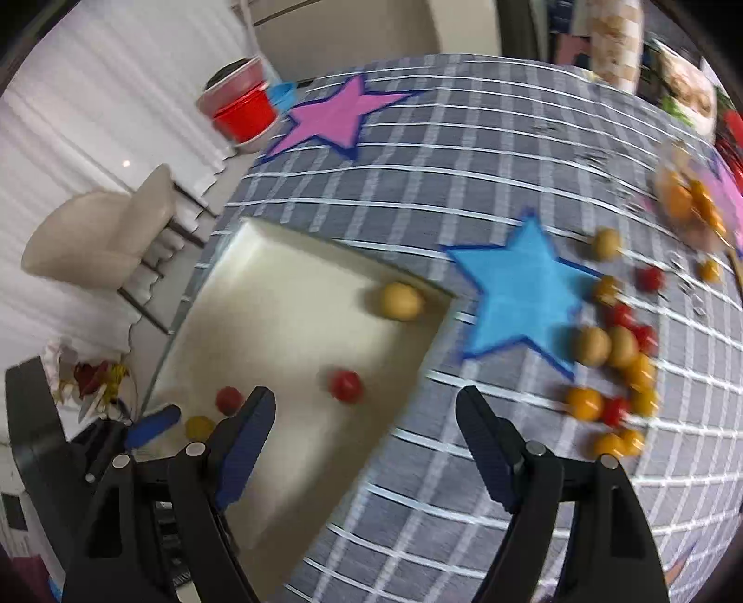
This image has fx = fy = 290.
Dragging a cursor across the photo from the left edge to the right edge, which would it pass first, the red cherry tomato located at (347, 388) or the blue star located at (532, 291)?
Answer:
the red cherry tomato
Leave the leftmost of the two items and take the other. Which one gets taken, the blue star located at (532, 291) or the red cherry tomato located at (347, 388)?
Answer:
the blue star
